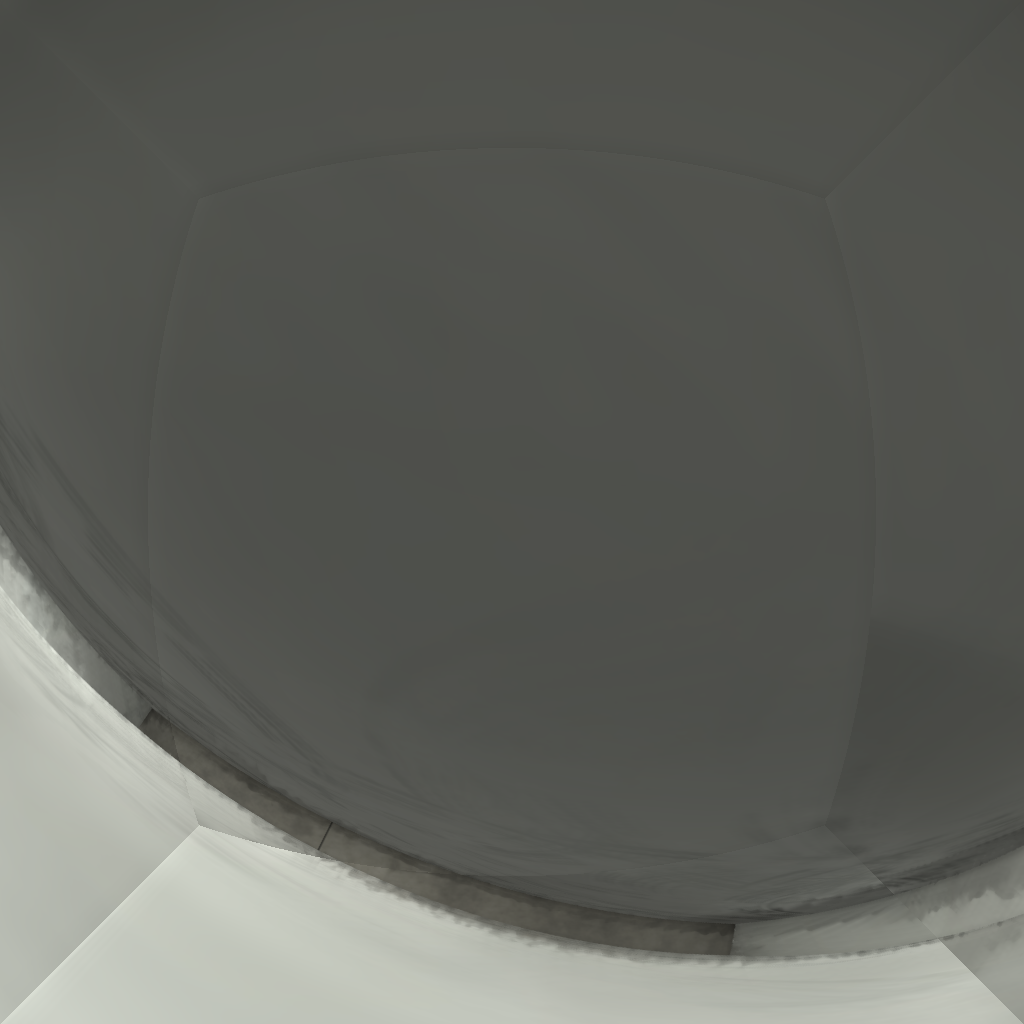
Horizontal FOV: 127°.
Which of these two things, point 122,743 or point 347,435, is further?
point 122,743

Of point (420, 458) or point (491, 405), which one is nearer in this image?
point (491, 405)

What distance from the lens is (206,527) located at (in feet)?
0.85

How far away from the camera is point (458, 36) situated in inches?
2.93

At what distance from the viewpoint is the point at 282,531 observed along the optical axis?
0.23m

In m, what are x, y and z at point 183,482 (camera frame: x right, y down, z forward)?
(-0.204, -0.018, 0.238)

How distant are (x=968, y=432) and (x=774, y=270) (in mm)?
85

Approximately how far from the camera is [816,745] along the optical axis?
0.715 ft

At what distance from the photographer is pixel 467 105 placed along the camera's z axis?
88 millimetres

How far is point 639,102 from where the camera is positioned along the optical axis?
78 mm

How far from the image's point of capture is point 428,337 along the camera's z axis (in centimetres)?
13.7

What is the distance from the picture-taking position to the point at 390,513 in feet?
0.63

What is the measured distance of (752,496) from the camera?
5.39 inches

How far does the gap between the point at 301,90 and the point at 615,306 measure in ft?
0.40

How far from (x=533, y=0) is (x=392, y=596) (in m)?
0.25

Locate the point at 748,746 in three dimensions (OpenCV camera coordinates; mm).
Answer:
(146, 145, 235)

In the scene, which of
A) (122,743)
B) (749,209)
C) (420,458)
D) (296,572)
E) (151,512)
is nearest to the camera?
(749,209)

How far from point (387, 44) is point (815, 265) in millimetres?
131

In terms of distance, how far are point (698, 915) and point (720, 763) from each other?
5.185ft

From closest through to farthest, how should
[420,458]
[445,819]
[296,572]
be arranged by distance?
[420,458] → [296,572] → [445,819]

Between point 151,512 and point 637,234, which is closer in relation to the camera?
point 637,234

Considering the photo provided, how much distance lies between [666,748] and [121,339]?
407 millimetres

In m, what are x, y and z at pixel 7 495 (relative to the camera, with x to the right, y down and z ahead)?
(-1.115, -0.036, 0.584)
